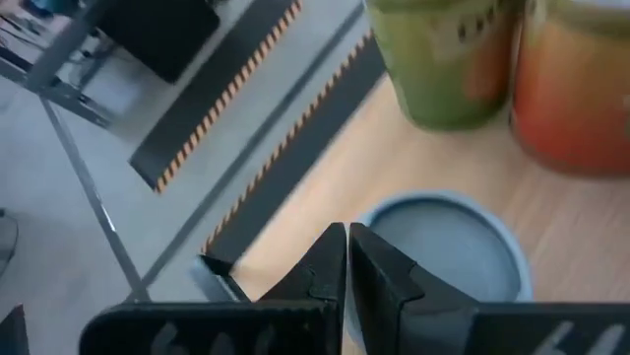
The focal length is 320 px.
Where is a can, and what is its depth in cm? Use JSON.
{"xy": [443, 38], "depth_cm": 12.4}
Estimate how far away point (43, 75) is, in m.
2.023
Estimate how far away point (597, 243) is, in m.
0.134
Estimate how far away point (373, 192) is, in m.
0.188
